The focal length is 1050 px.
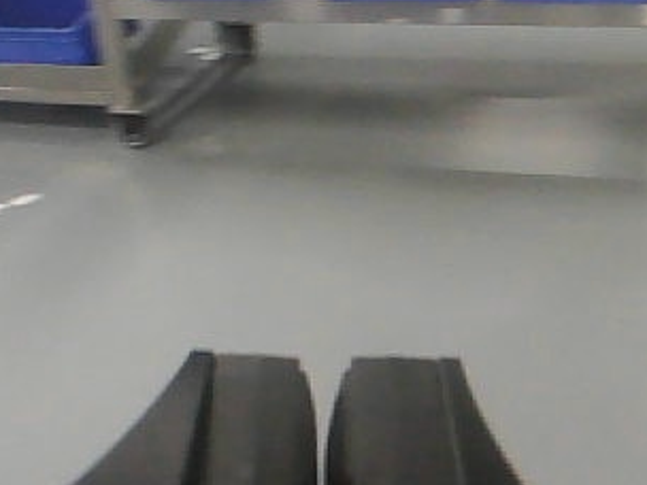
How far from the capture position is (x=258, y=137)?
2.546 metres

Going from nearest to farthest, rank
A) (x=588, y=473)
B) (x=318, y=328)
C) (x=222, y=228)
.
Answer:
(x=588, y=473) → (x=318, y=328) → (x=222, y=228)

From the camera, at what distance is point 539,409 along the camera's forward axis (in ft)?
5.131

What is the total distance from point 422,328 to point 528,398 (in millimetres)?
247

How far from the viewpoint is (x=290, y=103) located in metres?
2.728

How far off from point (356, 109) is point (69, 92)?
716 millimetres

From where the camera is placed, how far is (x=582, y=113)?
8.180 ft

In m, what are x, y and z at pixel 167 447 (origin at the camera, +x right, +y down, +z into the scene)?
(-0.015, 0.019, 0.100)

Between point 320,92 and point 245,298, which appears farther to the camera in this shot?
point 320,92

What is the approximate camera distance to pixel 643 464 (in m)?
1.446

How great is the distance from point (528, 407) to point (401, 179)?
809 mm

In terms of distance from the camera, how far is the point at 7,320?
1.912 metres

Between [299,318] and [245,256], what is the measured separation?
25.6cm

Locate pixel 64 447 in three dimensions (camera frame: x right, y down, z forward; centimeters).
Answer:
(-38.4, 30.5, 157.5)

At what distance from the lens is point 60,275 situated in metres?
2.031

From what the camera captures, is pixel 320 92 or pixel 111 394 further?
pixel 320 92

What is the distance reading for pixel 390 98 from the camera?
2.682 metres

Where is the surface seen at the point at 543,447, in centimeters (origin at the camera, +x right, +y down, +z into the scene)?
(30.5, 28.4, 149.2)

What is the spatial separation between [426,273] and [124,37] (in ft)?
3.271

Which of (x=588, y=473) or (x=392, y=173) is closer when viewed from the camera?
(x=588, y=473)

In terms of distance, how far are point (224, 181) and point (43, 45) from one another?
0.618m

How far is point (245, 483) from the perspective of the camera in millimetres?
101

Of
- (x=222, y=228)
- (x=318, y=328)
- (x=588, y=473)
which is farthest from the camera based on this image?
(x=222, y=228)
